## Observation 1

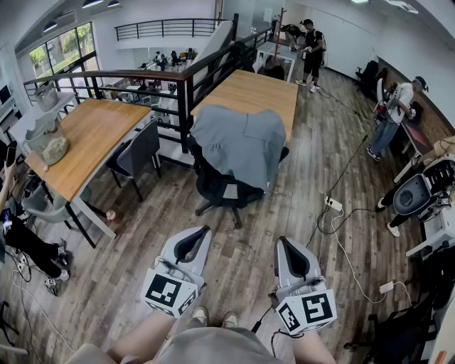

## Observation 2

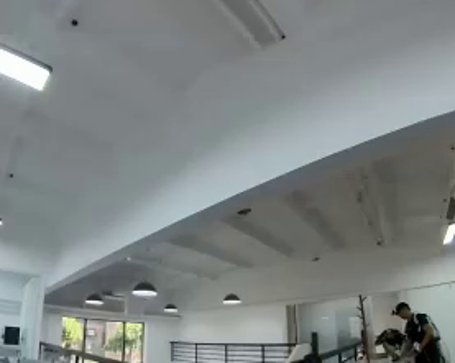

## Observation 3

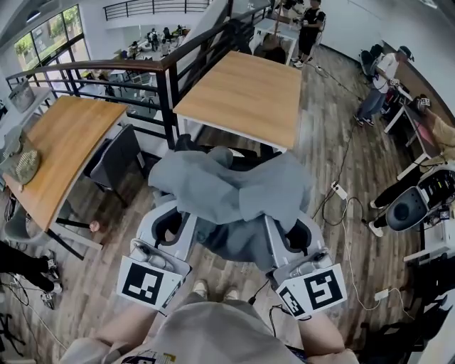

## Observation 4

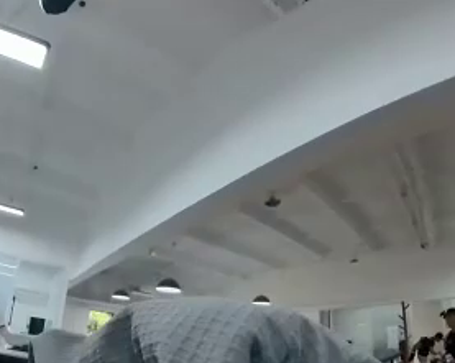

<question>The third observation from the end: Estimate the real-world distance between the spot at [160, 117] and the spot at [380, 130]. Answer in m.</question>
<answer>2.50</answer>
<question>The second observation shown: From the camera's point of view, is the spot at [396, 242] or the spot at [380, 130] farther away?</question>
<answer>spot at [396, 242]</answer>
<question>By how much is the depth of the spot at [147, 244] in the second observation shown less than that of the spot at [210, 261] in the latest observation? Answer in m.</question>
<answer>4.58</answer>
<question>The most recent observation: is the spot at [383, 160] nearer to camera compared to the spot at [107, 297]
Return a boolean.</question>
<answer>true</answer>
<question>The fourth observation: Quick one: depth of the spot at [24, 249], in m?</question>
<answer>4.19</answer>
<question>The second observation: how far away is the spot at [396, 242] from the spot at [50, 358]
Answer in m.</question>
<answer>7.95</answer>
